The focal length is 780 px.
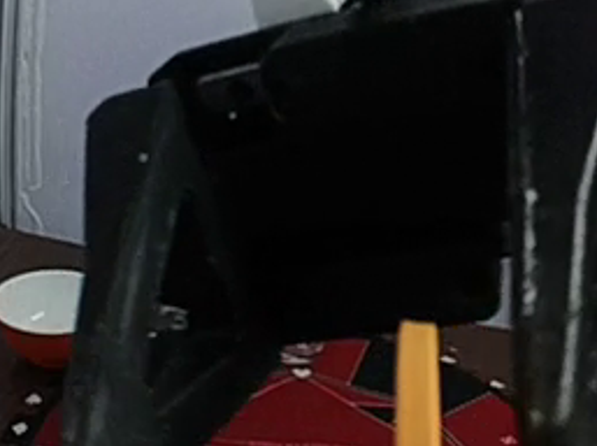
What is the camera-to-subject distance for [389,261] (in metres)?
0.161

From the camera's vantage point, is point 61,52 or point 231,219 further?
point 61,52

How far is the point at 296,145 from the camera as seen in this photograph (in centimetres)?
15.5

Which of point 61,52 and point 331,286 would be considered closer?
point 331,286

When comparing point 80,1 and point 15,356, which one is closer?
point 15,356

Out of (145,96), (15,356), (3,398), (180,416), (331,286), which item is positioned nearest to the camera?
(180,416)

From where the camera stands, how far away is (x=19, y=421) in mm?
600

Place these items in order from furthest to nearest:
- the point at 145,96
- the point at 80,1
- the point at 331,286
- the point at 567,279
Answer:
the point at 80,1
the point at 331,286
the point at 145,96
the point at 567,279

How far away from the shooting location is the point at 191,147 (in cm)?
14.6

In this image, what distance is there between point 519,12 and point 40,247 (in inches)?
33.66

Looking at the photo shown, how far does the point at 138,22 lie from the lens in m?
0.886

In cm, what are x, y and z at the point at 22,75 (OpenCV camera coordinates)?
(-35.2, -18.3, 93.8)

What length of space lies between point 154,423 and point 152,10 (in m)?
0.829

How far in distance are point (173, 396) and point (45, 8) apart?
35.39 inches

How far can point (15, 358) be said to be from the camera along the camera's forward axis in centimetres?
68.7

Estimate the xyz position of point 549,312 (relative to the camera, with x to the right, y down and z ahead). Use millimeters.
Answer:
(30, 11, 90)

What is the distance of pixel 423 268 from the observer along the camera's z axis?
16.0 cm

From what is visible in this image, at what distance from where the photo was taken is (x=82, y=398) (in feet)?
0.324

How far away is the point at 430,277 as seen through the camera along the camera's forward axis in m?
0.160

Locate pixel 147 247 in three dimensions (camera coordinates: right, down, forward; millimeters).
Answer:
(-24, 4, 122)

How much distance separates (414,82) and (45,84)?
0.886 meters
